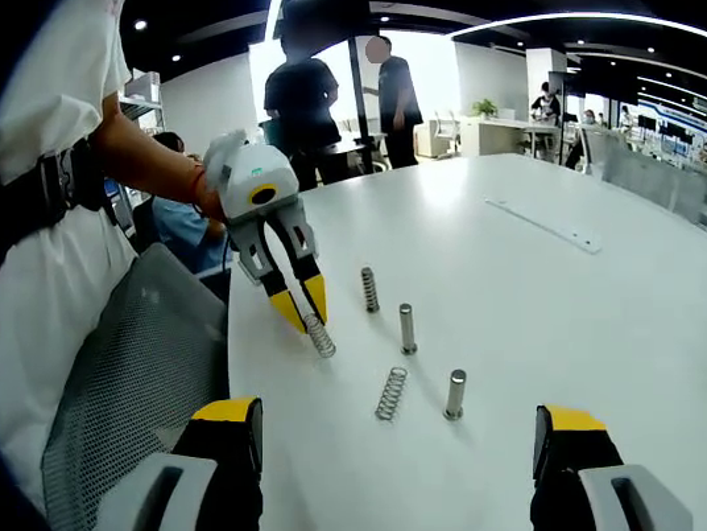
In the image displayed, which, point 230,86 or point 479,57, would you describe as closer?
point 230,86

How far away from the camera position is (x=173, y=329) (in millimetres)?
285

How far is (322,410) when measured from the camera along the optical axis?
235 mm

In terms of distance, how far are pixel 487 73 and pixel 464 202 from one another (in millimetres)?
5447

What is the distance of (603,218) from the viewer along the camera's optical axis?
17.67 inches

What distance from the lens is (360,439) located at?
0.203 m

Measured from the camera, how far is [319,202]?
2.429 feet

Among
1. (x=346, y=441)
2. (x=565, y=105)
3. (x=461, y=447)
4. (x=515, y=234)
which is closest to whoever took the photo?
(x=461, y=447)

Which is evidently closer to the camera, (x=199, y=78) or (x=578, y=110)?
(x=199, y=78)

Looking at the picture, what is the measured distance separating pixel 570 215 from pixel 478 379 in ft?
1.607

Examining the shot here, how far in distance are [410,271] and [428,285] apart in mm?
45

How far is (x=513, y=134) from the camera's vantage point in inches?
130.86

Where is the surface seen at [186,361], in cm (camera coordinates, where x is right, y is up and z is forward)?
(-19.8, -10.7, 27.1)

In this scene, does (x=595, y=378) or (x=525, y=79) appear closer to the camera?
(x=595, y=378)

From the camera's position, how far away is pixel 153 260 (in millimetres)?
313

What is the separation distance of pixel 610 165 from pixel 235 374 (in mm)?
1252

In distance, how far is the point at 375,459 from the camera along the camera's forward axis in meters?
0.186

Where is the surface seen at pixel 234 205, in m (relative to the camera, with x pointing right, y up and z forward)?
(-0.108, 0.053, 0.230)

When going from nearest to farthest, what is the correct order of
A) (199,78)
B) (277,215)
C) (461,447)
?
(461,447), (277,215), (199,78)

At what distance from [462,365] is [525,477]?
0.130m

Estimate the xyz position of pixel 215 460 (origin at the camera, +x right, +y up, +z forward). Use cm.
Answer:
(-5.8, -7.6, 8.2)

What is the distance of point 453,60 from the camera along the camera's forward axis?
3.835 m

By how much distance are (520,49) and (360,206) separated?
642.2 cm
